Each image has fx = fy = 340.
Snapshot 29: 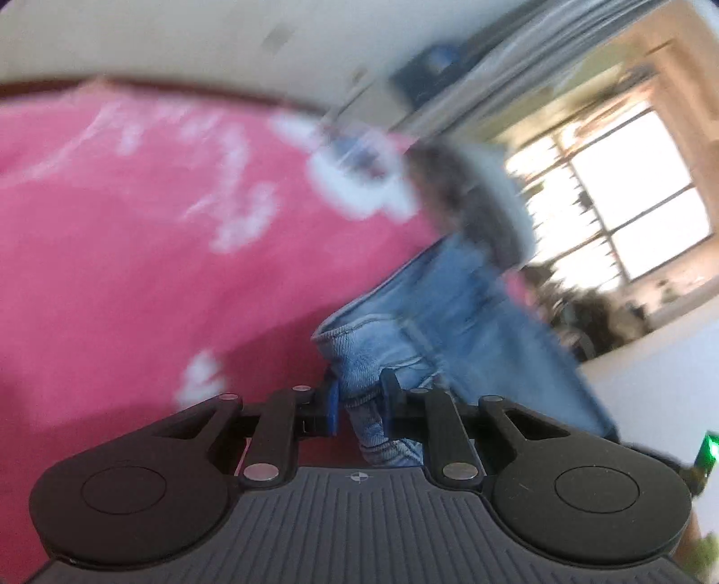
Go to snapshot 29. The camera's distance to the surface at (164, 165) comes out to 0.194 metres.
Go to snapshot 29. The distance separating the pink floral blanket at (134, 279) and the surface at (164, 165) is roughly 0.094 metres.
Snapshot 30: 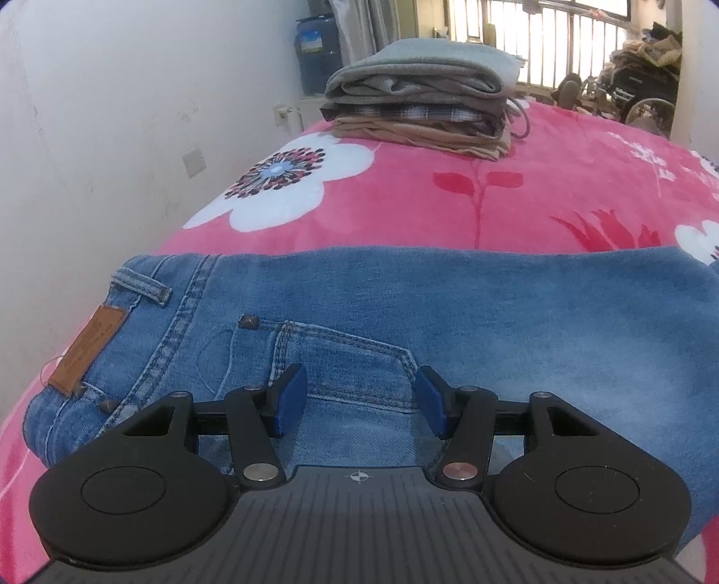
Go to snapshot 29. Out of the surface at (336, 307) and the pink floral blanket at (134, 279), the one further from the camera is the surface at (336, 307).
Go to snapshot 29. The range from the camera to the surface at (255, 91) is 1.098 metres.
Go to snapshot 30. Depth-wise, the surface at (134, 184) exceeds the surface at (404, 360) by 0.665 metres.
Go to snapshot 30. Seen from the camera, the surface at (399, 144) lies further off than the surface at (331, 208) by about 0.099 metres.
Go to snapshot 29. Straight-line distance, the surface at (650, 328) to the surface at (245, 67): 2.581 metres.
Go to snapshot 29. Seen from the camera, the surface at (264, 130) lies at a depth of 0.301 metres.
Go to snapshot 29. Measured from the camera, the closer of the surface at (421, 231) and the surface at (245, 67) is the surface at (421, 231).
